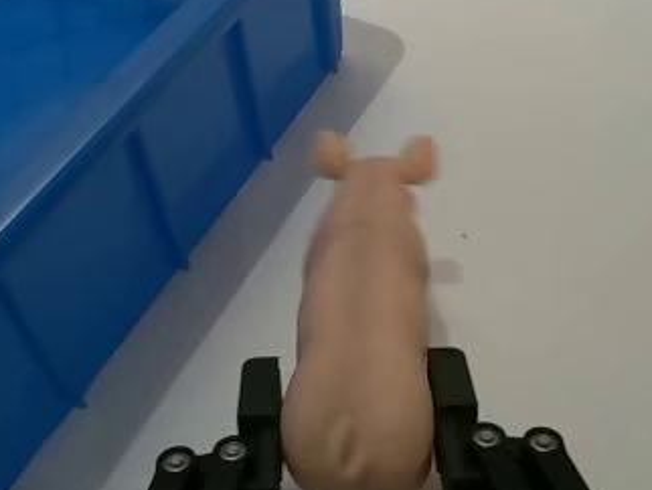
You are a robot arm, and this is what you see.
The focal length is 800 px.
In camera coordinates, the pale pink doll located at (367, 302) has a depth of 6.7in.
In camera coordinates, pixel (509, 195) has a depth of 9.5in.
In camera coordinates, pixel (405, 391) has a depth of 6.3in.
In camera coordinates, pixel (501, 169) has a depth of 9.8in.
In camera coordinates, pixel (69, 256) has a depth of 7.0in.
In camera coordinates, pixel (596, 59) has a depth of 10.9in.
